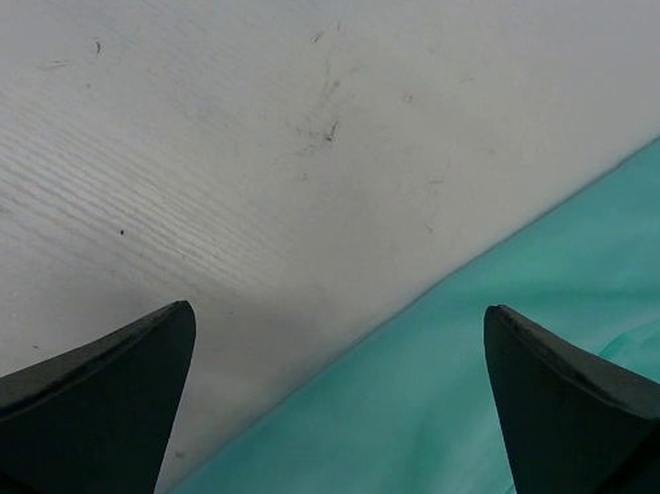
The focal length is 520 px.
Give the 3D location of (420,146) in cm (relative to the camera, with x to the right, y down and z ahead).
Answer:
(4.4, -4.9, 25.3)

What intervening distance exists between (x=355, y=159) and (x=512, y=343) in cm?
13.7

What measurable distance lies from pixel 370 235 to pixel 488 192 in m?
0.073

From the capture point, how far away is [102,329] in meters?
0.196

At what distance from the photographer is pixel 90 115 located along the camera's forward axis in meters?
0.197

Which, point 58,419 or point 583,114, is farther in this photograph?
point 583,114

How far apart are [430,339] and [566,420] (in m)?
0.162

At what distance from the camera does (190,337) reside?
0.150m

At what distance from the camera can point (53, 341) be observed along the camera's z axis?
7.48 inches

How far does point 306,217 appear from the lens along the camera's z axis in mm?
229

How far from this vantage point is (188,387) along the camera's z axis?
208 millimetres

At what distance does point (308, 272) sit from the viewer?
229mm

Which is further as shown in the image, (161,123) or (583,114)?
(583,114)

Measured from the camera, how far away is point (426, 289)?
0.828 feet

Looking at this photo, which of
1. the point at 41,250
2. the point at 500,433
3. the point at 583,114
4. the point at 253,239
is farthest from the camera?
the point at 583,114

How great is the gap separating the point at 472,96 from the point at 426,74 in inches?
1.15

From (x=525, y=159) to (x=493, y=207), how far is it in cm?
3.5

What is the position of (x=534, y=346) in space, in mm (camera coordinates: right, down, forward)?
(43, 21, 106)

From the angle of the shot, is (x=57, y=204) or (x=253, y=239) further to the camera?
(x=253, y=239)

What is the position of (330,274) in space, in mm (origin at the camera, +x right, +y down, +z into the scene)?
(1, 12, 233)

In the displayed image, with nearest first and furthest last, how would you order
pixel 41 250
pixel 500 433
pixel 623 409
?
pixel 623 409 < pixel 41 250 < pixel 500 433

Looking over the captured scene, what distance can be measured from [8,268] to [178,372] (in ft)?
0.292

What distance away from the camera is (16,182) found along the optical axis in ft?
0.614
